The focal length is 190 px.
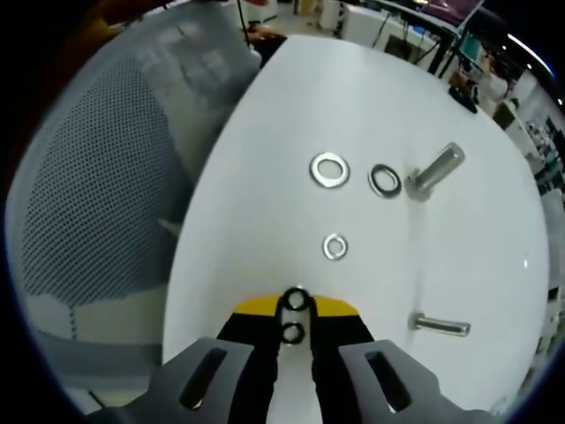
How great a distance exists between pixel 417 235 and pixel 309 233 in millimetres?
100

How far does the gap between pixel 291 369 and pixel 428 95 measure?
46.5cm

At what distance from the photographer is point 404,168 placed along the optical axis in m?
0.164

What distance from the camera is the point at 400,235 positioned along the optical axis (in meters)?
0.140

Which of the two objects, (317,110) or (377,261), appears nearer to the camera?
(377,261)

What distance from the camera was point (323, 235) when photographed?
0.457ft

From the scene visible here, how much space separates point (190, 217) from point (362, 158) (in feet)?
0.542

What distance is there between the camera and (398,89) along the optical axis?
8.88 inches

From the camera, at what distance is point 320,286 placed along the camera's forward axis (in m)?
0.126

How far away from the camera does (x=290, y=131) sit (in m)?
0.174

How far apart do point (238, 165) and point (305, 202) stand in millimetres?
68

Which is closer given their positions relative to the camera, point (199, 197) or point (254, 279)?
point (254, 279)

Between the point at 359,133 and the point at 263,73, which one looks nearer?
the point at 359,133

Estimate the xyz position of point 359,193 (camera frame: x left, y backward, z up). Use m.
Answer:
(-0.060, -0.152, 0.019)

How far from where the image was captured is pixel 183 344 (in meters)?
0.105

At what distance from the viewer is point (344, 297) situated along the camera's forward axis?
12.4 cm

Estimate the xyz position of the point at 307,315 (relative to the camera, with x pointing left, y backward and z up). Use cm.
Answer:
(-1.2, -11.8, -7.1)

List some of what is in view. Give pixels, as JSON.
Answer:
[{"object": "grey mesh chair", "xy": [89, 195]}]
